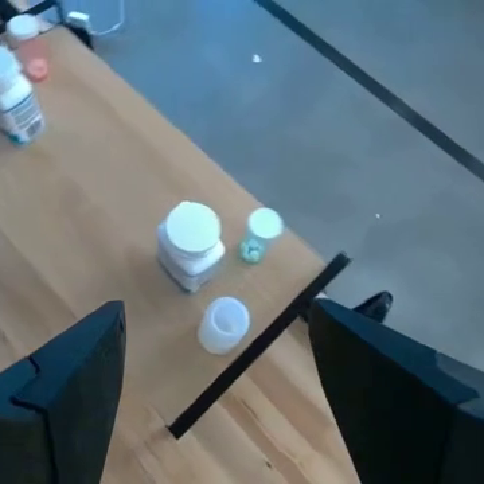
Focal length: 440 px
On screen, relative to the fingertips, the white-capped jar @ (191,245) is higher.
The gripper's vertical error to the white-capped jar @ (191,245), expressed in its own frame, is 53 mm down.
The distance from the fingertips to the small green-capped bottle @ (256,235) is 237 mm.
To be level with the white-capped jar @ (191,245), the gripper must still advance 190 mm.
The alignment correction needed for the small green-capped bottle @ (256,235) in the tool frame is 46 mm to the right and 59 mm down.
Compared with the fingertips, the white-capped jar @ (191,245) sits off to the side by 5 mm to the left.
